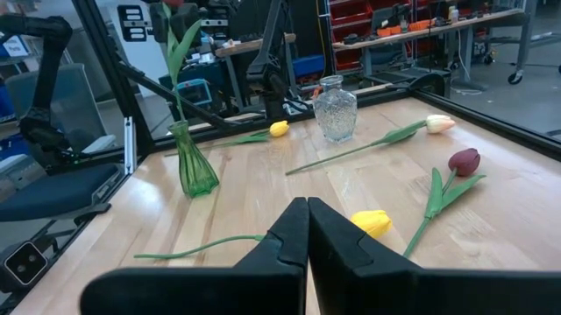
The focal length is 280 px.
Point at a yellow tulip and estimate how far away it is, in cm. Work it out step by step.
Position in the image: (372, 220)
Endpoints: (361, 211), (387, 230)
Size in pixels = √((387 - 361)² + (230 - 211)²) = 32 px
True size ≈ 3.4 cm
Distance from the camera = focal length · true size / size in pixels = 280 · 3.4 / 32 = 29.8 cm
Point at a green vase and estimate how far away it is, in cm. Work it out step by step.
Position in the image: (197, 176)
Endpoints: (171, 125), (205, 193)
Size in pixels = √((205 - 171)² + (193 - 125)²) = 76 px
True size ≈ 13.1 cm
Distance from the camera = focal length · true size / size in pixels = 280 · 13.1 / 76 = 48.3 cm
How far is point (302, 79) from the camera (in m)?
4.403
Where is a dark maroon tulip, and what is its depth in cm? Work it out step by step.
Position in the image: (465, 160)
Endpoints: (459, 151), (470, 173)
Size in pixels = √((470 - 459)² + (173 - 151)²) = 25 px
True size ≈ 3.4 cm
Distance from the camera = focal length · true size / size in pixels = 280 · 3.4 / 25 = 38.1 cm
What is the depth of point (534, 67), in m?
3.461
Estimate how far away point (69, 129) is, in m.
1.638
